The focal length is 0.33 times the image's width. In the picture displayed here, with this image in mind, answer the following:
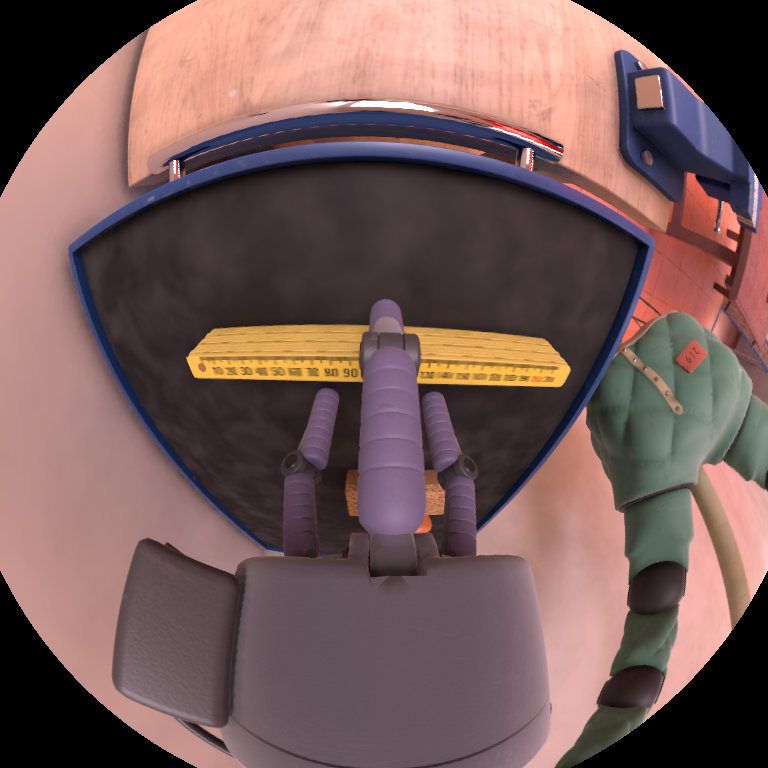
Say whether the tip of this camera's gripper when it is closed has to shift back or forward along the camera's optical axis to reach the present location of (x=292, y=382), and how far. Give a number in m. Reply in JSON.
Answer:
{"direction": "forward", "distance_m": 0.046}

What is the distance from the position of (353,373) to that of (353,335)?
0.92 inches

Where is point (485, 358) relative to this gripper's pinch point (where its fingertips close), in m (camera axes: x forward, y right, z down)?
(-0.003, 0.055, -0.014)

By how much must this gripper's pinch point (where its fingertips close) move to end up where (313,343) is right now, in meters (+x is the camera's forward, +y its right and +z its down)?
(0.000, -0.036, -0.022)

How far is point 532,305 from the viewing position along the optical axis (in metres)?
0.140

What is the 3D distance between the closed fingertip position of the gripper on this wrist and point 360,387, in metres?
0.052

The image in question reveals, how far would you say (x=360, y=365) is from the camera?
68 mm

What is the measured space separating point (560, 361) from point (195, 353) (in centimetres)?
21.9

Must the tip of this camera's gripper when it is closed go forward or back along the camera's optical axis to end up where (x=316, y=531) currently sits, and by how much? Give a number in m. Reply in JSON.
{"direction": "back", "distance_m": 0.045}

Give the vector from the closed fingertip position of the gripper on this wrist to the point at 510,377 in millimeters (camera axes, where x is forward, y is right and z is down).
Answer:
(2, 73, -4)

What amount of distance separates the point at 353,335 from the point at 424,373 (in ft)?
0.145

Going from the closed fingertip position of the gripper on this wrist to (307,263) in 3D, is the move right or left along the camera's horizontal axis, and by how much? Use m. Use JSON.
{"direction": "left", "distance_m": 0.040}

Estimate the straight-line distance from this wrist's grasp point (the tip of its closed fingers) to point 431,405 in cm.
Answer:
3.0

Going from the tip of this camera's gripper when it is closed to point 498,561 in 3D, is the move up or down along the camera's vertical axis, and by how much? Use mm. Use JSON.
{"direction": "down", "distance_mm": 32}

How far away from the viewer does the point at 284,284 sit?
131mm

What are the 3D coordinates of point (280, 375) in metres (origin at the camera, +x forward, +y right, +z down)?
(0.130, -0.055, -0.005)

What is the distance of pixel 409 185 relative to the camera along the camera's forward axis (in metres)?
0.099

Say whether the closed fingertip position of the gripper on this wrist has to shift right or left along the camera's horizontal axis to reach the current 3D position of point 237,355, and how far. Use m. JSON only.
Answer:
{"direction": "left", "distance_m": 0.077}

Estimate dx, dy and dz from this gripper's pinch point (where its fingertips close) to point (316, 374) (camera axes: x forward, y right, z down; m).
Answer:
(-0.001, -0.034, -0.006)

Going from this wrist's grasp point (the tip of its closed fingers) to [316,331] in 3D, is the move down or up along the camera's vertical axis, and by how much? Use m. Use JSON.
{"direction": "up", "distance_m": 0.031}
